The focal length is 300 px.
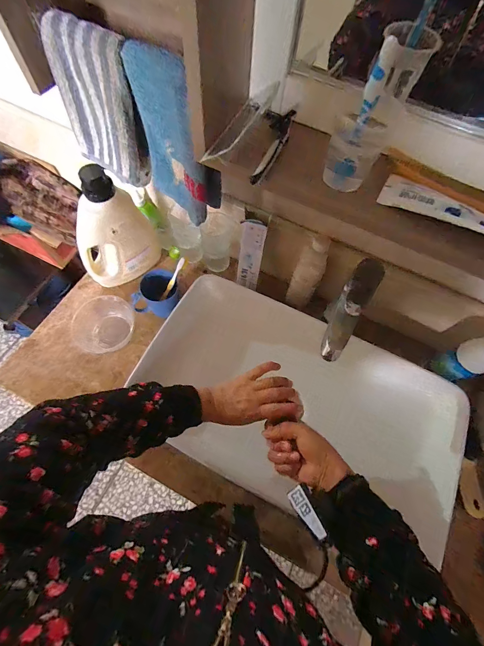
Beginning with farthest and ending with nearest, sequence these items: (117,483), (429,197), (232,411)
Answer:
(117,483) → (232,411) → (429,197)

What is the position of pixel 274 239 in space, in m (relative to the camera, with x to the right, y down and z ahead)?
(0.074, -0.193, 0.694)

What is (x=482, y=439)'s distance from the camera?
0.617 meters

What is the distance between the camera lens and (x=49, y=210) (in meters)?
0.880

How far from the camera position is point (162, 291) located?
0.690m

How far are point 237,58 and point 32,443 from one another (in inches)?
19.52

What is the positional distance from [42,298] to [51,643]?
3.638ft

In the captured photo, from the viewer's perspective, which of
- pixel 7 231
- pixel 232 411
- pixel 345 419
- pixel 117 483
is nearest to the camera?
pixel 232 411

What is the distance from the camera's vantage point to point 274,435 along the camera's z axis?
44.7 cm

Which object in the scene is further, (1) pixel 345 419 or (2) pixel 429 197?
(1) pixel 345 419

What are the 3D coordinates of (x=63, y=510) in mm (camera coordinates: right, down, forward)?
(-156, 163, 262)

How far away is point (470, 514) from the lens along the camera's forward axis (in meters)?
0.571

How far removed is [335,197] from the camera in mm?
392

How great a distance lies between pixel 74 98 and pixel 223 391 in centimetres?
50.2

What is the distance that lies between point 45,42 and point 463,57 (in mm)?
780

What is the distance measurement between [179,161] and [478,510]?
827 millimetres

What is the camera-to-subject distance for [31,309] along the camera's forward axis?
104.0cm

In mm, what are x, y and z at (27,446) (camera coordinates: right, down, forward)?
(-198, 114, 278)

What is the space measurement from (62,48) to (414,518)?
0.898 metres

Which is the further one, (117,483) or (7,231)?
(117,483)

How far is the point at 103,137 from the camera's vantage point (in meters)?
0.497

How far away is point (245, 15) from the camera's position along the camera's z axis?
1.146 ft
